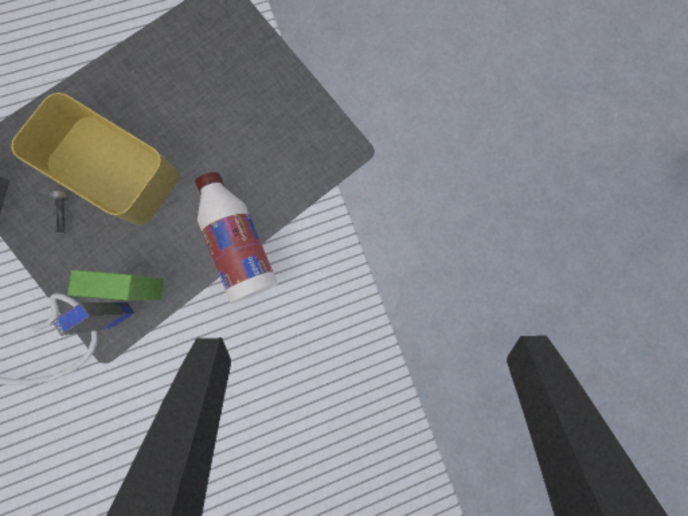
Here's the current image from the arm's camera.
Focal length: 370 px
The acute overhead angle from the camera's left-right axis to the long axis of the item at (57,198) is 83°.
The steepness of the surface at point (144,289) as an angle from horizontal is 90°.
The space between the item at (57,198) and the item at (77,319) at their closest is 10.8 cm.
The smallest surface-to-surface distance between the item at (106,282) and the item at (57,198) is 7.4 cm.
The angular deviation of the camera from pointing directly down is 8°.
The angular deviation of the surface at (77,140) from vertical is 90°.
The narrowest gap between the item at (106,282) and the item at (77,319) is 0.5 cm.
